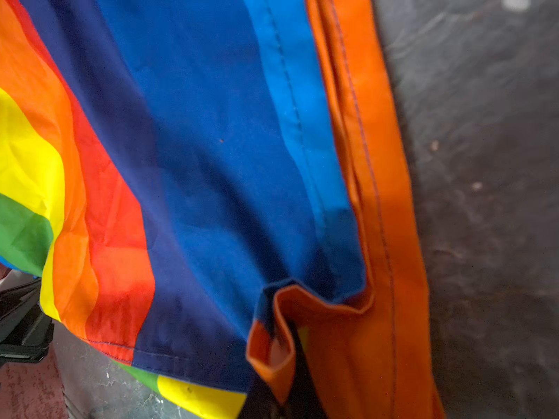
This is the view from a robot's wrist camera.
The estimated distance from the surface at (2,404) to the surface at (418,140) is 0.90 metres.
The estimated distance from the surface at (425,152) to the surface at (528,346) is 0.05 metres.
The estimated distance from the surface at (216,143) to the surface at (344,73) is 0.05 metres.
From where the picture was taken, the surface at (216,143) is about 0.10 metres away.
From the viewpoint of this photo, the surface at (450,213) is 0.07 metres away.
